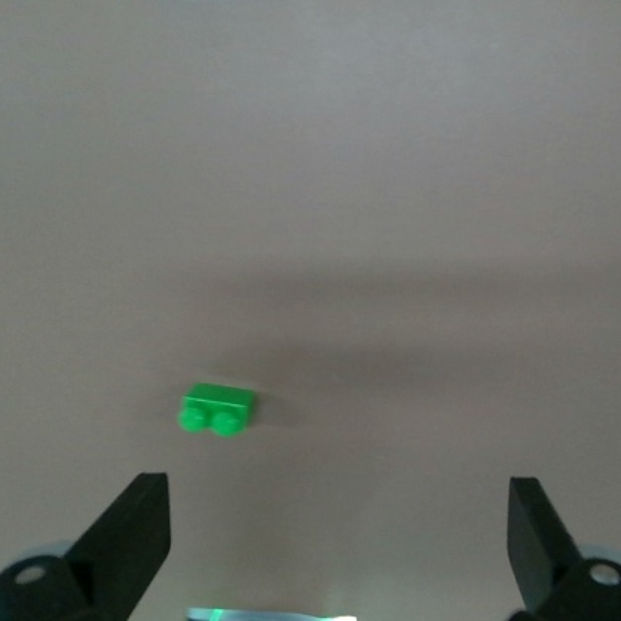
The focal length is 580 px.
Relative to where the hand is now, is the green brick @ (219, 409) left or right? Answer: Hmm, left.
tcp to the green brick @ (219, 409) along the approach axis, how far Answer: 0.400 meters from the fingertips.
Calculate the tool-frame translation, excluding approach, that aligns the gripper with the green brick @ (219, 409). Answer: It's 0.148 meters left and 0.111 meters down in the gripper's frame.
